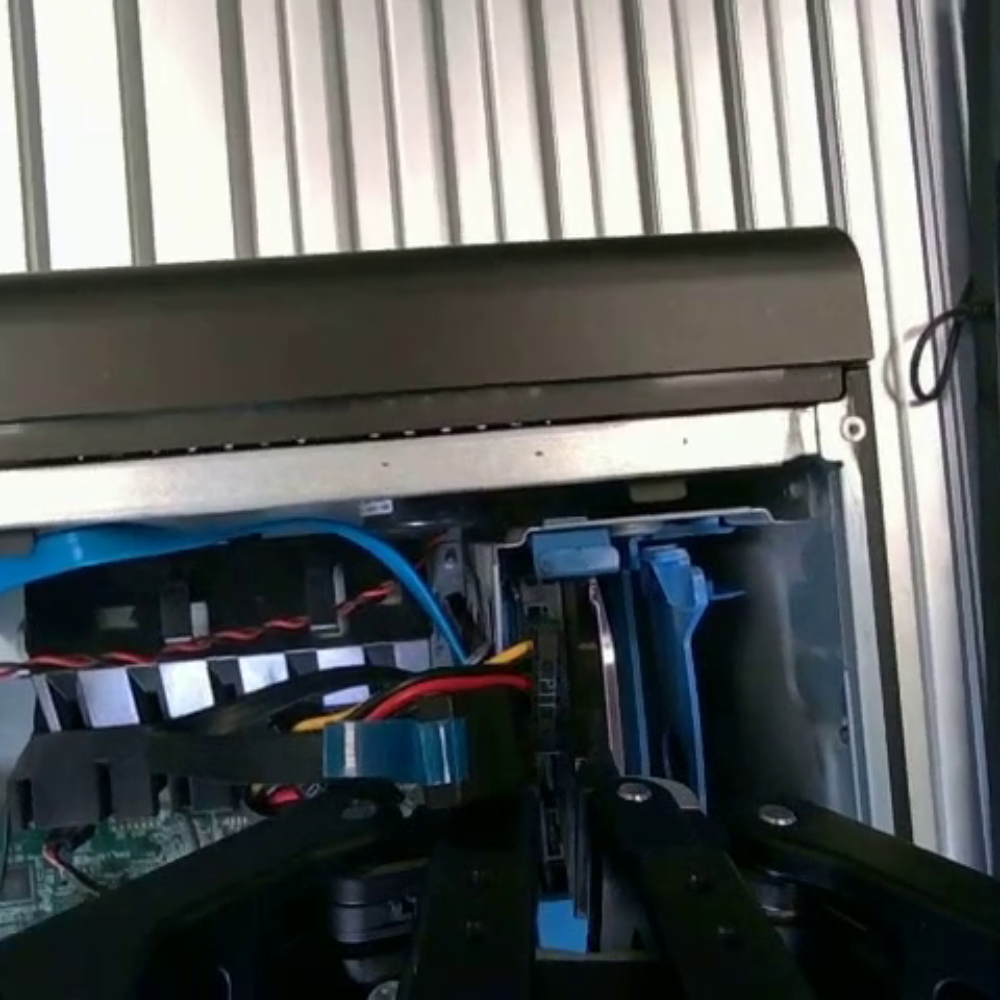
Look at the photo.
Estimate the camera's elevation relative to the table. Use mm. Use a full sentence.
The lens's height over the table is 328mm.
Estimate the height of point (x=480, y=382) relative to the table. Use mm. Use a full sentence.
Point (x=480, y=382) is 178mm above the table.
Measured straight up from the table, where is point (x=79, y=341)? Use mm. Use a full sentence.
Relative to the table, the height of point (x=79, y=341) is 176mm.
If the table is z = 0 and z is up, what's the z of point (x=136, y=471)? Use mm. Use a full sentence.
Measured up from the table, point (x=136, y=471) is at 175mm.
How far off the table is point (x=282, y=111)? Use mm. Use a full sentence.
Measured up from the table, point (x=282, y=111) is at 0mm.
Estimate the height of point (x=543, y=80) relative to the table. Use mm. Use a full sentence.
Measured up from the table, point (x=543, y=80) is at 0mm.
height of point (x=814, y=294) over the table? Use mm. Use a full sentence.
Point (x=814, y=294) is 177mm above the table.
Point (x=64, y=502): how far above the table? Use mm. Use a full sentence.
Relative to the table, the height of point (x=64, y=502) is 175mm.
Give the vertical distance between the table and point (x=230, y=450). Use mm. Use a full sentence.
Point (x=230, y=450) is 175mm above the table.
